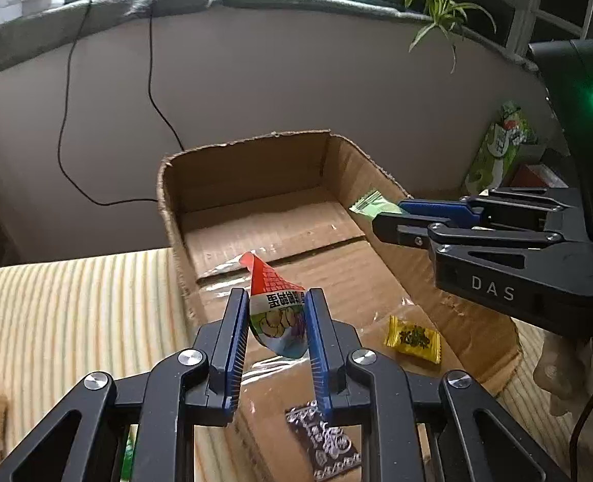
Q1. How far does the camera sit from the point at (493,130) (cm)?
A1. 68.9 cm.

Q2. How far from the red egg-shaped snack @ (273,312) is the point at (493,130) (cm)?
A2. 85.5 cm.

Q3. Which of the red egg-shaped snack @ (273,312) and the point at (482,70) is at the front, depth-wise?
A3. The red egg-shaped snack @ (273,312).

